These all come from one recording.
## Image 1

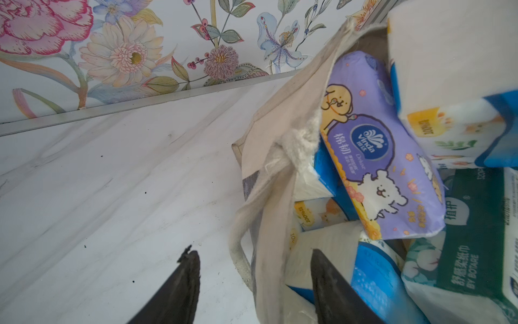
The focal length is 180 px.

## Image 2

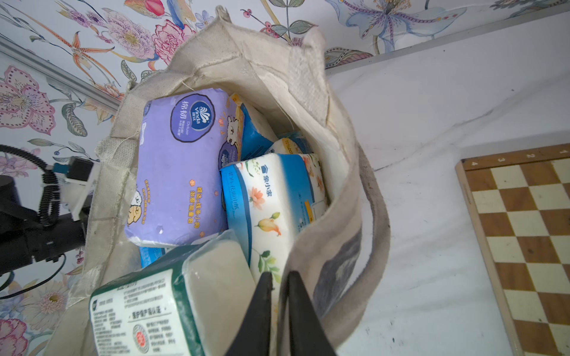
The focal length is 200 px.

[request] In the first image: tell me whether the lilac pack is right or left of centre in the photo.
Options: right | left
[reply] right
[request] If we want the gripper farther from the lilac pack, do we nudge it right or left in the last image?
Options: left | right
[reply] right
